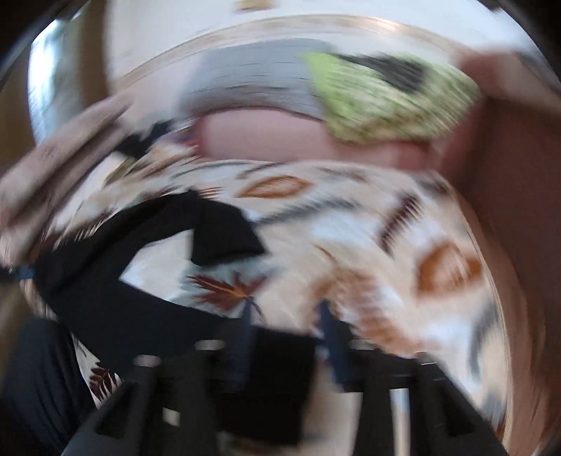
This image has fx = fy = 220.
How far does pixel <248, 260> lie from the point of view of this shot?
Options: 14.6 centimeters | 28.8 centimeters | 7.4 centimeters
28.8 centimeters
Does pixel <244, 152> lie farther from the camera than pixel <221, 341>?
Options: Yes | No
Yes
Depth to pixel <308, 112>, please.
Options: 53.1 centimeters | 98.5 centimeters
53.1 centimeters
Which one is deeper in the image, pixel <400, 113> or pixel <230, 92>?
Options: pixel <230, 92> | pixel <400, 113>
pixel <230, 92>
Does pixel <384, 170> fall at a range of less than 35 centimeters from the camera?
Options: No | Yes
No
